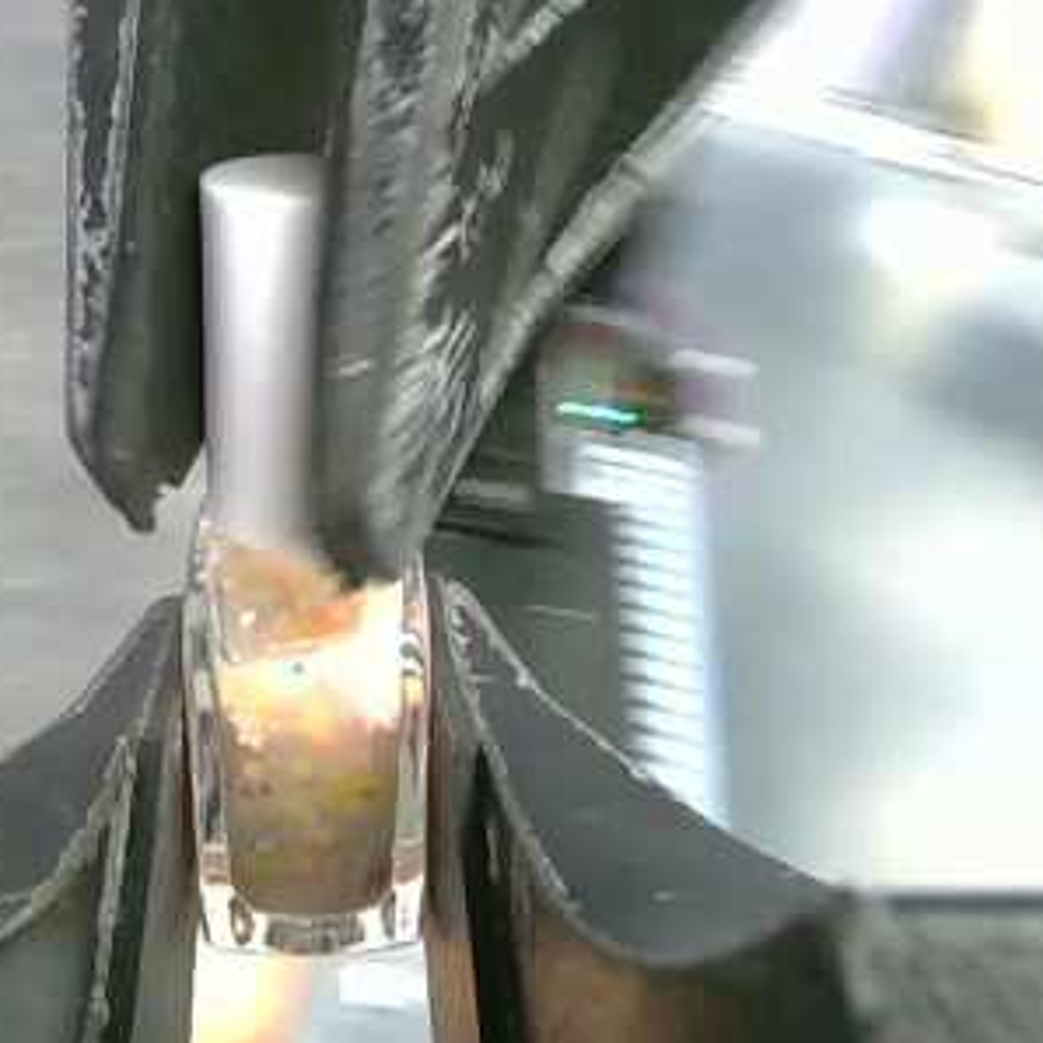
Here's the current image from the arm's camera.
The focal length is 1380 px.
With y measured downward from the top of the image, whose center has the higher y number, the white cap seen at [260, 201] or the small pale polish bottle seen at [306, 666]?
the small pale polish bottle
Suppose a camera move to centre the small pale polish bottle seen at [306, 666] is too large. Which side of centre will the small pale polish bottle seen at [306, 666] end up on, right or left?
right
